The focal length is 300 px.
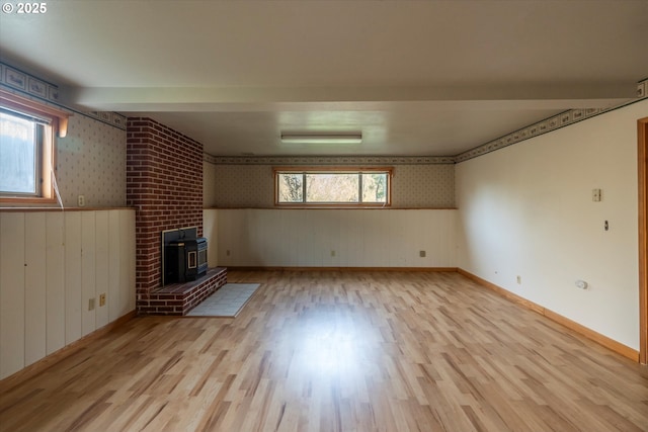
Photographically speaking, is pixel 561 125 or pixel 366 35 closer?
pixel 366 35

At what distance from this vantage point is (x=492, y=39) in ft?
6.15

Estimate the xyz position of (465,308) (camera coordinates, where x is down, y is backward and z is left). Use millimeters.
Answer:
(1202, -3891, -1843)

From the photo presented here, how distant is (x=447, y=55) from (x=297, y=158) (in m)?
4.35

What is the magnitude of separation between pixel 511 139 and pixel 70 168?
527 centimetres

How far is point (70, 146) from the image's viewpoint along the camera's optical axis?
2.78 meters

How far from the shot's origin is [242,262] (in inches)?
244

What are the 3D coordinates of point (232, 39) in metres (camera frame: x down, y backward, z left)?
(-1.12, -1.90, 0.58)

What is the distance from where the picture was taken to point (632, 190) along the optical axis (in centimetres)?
257

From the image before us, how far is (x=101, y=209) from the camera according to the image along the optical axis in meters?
2.98

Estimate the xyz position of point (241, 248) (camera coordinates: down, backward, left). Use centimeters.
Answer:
(67, -620, 172)

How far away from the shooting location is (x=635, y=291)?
8.40 ft

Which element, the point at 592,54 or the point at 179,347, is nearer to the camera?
the point at 592,54

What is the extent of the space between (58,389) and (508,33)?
381 cm

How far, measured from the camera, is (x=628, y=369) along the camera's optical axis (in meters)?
2.38

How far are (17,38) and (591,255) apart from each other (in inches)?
196

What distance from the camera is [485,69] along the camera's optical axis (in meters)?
2.29

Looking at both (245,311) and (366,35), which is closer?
(366,35)

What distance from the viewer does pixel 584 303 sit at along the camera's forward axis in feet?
9.98

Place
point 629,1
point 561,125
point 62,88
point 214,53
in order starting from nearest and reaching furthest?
point 629,1 < point 214,53 < point 62,88 < point 561,125

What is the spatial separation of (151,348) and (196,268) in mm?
1547

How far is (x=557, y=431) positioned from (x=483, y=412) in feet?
1.23

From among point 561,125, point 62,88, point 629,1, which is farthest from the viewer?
point 561,125
